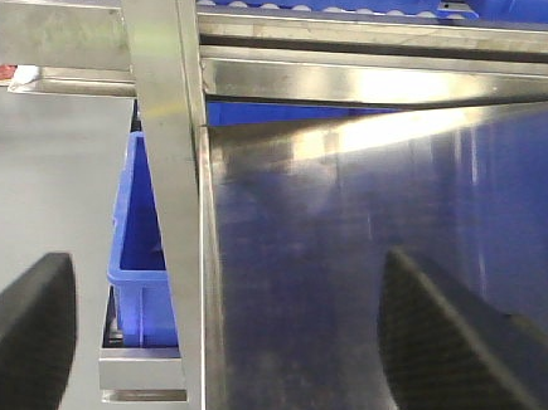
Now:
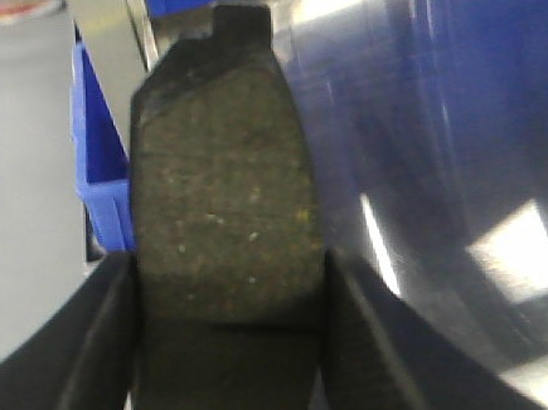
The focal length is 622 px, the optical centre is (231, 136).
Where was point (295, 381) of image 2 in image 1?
moved
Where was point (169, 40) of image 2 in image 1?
[222, 151]
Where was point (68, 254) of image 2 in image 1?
[84, 332]
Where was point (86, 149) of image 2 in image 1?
[125, 234]
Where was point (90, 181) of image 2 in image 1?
[122, 267]
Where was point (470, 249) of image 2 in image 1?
hidden
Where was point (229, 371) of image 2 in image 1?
moved
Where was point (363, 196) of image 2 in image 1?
hidden
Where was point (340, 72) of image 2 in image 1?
[380, 207]
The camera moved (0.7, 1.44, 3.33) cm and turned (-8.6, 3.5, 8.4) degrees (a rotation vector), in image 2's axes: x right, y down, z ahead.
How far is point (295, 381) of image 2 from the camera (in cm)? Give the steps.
Same point in image 1: it moved, so can't triangulate
Estimated depth ≈ 11.8 cm
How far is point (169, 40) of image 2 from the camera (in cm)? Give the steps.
Same point in image 1: (222, 151)
Lens distortion: small
Corrected for the turn = (222, 151) rotated by (8.6, -3.5, -8.4) degrees = (179, 61)
Shift in y = 61 - 40 = 21 px
Pixels from centre = 61 - 136 = -75 px
Depth = (focal length × move down - pixels from centre × move ahead) / shift = (622 × 1.44 - (-75) × 3.33) / 21 = (895.68 - (-249.75)) / 21 = 1145.43 / 21 = 54.5 cm
